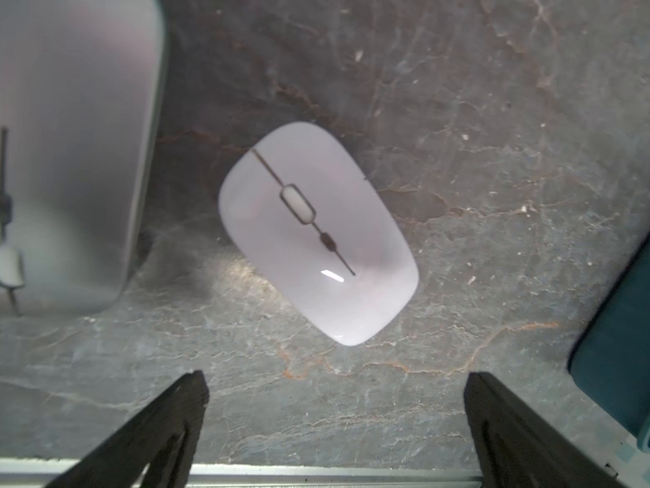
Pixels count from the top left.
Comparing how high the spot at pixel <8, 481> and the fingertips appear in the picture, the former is lower.
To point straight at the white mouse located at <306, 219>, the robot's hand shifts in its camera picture up.
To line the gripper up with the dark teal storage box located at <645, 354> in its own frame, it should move 9.9 inches to the right and 3.5 inches down.
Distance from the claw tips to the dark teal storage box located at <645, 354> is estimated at 11.1 inches.
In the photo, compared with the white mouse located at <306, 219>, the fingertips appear lower.
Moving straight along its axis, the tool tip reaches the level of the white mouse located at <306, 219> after 1.4 inches.
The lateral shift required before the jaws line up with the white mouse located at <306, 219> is 0.4 inches to the left.
